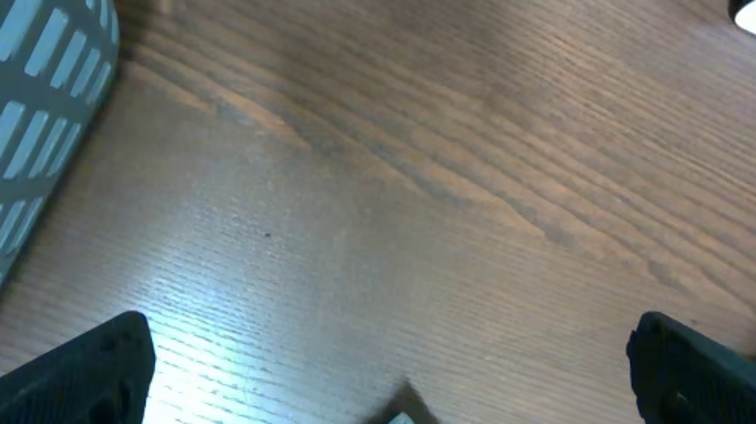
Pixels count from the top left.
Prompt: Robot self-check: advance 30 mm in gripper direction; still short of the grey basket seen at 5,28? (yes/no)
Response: Yes

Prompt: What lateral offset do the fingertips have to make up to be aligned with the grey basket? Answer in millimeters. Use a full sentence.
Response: To be in line with the grey basket, the fingertips should slide 103 mm to the left.

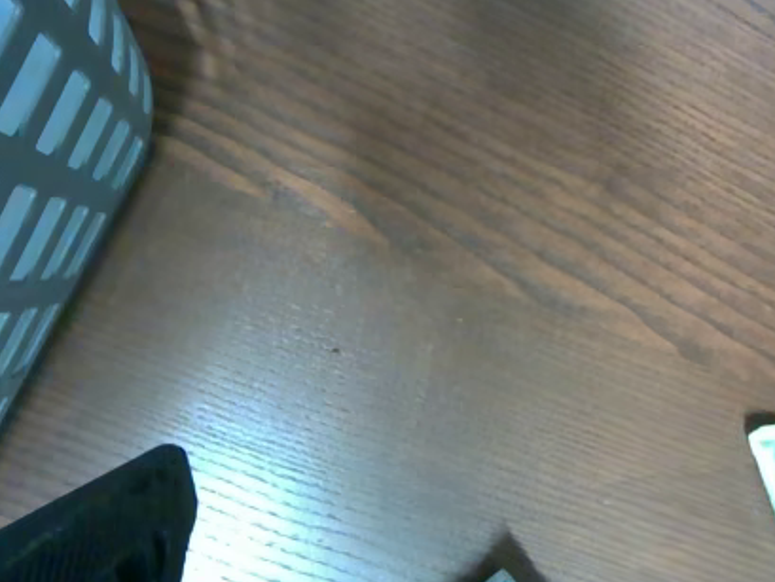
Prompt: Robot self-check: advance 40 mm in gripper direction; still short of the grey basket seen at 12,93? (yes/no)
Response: Yes

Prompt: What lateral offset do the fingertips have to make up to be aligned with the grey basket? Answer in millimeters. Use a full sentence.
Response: To be in line with the grey basket, the fingertips should slide 102 mm to the left.

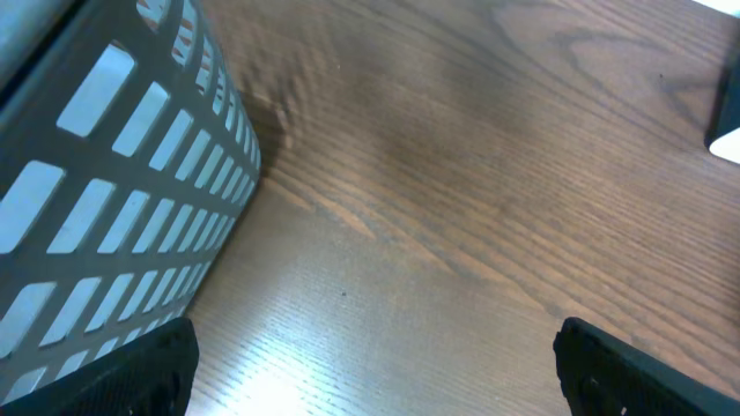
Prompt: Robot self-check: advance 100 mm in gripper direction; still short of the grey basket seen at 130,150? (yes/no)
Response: No

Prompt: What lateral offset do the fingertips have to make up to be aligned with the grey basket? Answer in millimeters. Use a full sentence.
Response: To be in line with the grey basket, the fingertips should slide 80 mm to the left.

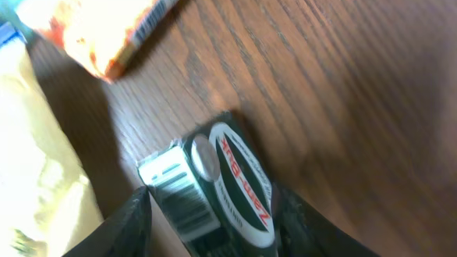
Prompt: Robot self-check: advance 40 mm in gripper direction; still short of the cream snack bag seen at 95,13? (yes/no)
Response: Yes

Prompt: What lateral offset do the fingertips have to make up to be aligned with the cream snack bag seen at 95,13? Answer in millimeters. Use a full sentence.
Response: To be in line with the cream snack bag seen at 95,13, the fingertips should slide 54 mm to the left.

